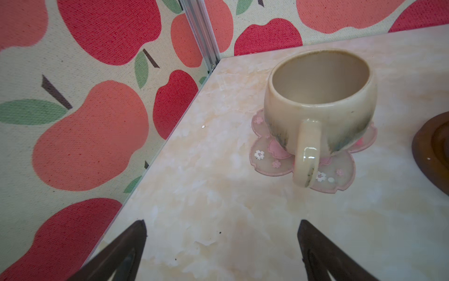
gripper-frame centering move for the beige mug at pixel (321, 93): Right by 0.126 metres, then up by 0.047 metres
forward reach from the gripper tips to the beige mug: 0.131 metres
